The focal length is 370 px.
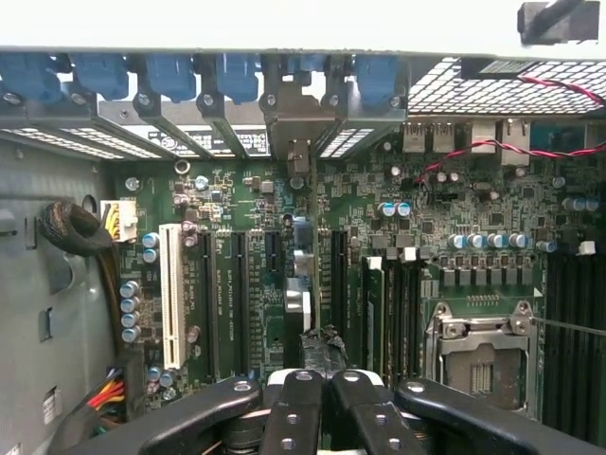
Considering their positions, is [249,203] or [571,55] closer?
[571,55]

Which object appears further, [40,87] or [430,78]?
[430,78]

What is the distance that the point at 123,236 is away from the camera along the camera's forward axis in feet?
0.687

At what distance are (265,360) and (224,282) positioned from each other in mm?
56

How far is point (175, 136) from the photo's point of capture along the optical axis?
0.518ft

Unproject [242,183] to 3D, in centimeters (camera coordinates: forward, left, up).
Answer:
(23.0, 3.6, 3.0)

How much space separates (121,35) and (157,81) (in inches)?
1.12

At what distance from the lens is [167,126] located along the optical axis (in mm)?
137

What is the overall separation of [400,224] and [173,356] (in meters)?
0.160

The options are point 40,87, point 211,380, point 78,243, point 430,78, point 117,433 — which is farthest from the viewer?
point 211,380

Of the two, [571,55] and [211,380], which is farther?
[211,380]

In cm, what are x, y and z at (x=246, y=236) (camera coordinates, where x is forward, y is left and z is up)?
(22.8, 3.4, -0.3)

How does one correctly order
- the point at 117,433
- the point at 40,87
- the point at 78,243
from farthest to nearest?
the point at 78,243, the point at 40,87, the point at 117,433

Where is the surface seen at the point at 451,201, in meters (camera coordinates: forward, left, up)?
(0.237, -0.095, 0.019)

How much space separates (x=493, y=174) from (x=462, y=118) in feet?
0.184

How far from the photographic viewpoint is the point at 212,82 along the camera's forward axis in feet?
0.385

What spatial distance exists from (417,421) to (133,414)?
0.185 meters

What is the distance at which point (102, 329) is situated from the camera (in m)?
0.220

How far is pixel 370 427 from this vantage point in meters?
0.082

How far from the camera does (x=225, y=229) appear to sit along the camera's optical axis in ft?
0.758

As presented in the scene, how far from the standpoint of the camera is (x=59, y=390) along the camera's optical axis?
0.586ft

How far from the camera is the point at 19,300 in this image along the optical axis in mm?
154
